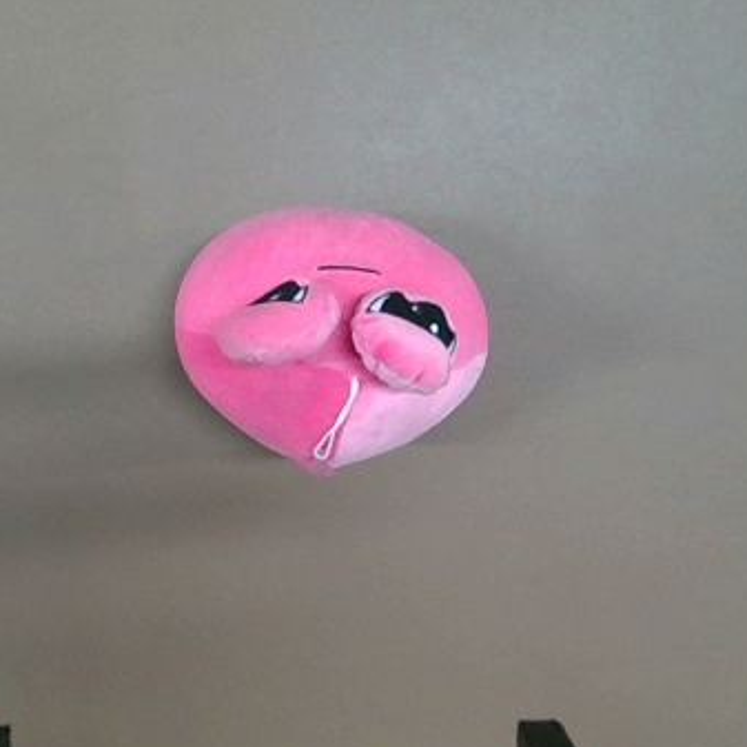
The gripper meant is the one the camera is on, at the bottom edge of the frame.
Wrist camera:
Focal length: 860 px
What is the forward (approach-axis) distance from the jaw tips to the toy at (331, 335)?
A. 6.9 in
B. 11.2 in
B
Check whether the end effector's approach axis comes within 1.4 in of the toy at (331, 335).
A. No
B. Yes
A
